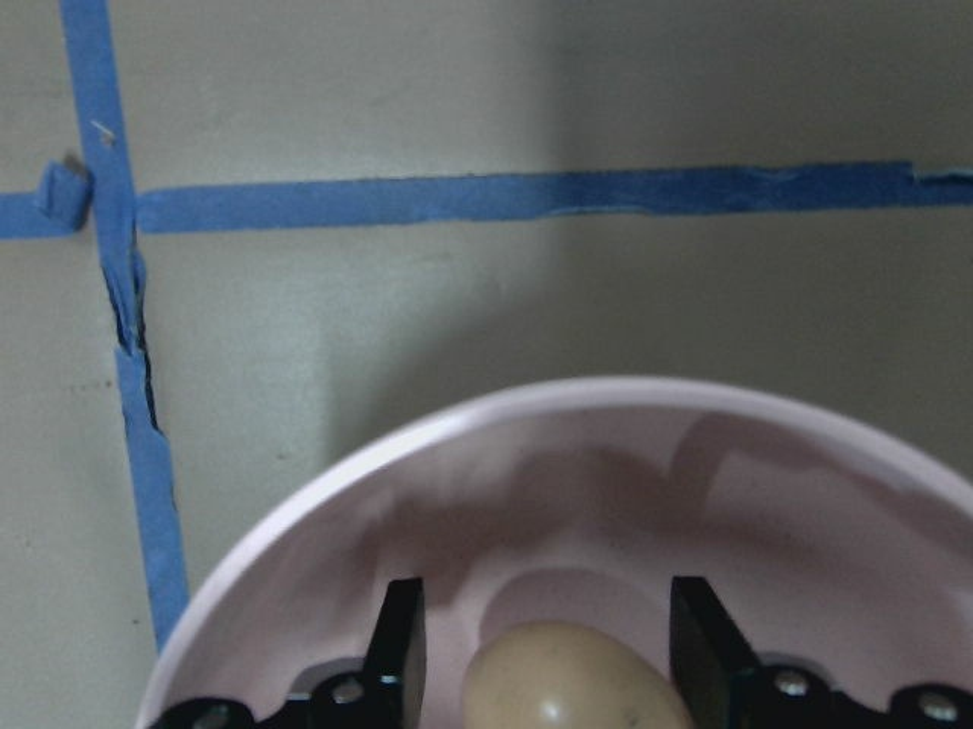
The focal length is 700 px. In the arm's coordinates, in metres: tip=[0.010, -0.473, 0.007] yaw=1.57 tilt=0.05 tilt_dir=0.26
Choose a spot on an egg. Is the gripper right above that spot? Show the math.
Egg: pixel (569, 691)
Going straight down, the gripper lands at: (545, 619)
Offset right in the image ~ 0.004 m
Offset up in the image ~ -0.006 m
Image right, in the arm's axes = (cos(yaw), sin(yaw)) = (cos(1.57), sin(1.57)) = (0.001, 1.000)
Image up, in the arm's axes = (-sin(yaw), cos(yaw)) = (-1.000, 0.001)
Move = offset right * image right + offset up * image up = 0.004 * (0.001, 1.000) + (-0.006) * (-1.000, 0.001) = (0.006, 0.004) m
Goal = tip + move = (0.010, -0.473) + (0.006, 0.004) = (0.016, -0.469) m
Length of the move = sqrt(0.006**2 + 0.004**2) = 0.007 m
Lined up (within 0.02 m)? 0.007 < 0.02, so yes
